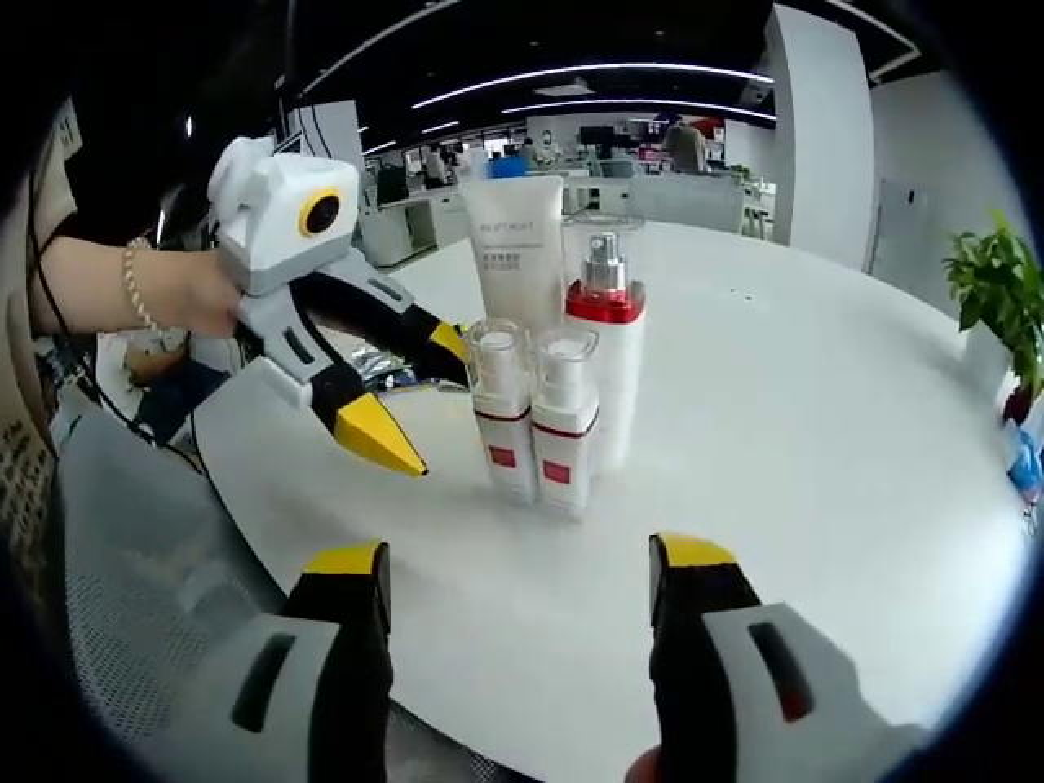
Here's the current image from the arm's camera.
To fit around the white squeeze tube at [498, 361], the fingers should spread 2.7 cm.
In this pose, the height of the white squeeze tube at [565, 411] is 11.9 cm.
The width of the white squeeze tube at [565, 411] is 2.9 cm.
